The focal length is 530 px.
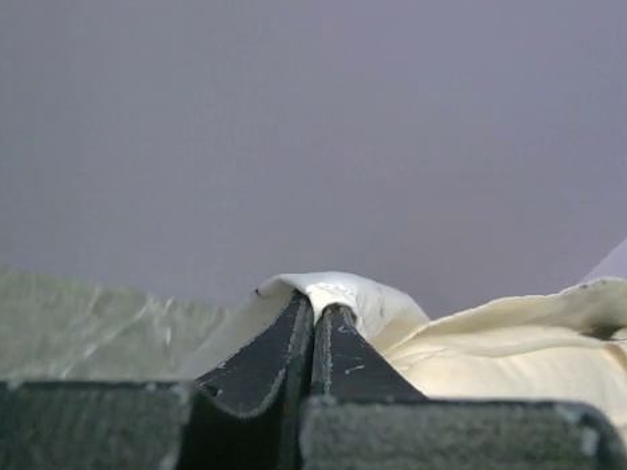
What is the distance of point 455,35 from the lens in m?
0.592

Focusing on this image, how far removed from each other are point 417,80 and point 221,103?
0.770ft

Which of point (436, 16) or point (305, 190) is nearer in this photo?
point (436, 16)

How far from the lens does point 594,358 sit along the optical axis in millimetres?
244

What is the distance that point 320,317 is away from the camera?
11.8cm

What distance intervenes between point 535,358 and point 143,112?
1.677ft

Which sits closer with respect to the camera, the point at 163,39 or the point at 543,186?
the point at 163,39

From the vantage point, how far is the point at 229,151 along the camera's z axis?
2.141ft

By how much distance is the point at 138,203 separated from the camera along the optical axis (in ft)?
2.246

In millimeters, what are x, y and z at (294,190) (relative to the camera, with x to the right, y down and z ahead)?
(-25, -60, 707)

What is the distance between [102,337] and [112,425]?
72.7 centimetres

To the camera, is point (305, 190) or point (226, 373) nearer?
point (226, 373)

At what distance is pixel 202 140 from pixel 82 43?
16.2 centimetres

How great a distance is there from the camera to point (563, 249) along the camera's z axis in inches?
34.58

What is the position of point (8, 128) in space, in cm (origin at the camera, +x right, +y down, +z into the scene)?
(-33.7, -11.8, 59.3)

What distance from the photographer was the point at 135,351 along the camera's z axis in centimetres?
70.5

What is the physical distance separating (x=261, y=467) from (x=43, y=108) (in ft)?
2.051

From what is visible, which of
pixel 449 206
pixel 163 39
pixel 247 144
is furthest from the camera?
pixel 449 206

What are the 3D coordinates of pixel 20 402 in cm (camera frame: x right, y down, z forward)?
(-1.9, 1.1, 3.4)

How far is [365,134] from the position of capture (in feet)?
2.181

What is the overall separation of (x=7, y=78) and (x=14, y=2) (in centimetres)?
8.2

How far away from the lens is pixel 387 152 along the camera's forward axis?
2.261ft

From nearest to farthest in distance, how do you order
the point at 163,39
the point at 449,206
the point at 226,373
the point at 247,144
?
the point at 226,373
the point at 163,39
the point at 247,144
the point at 449,206
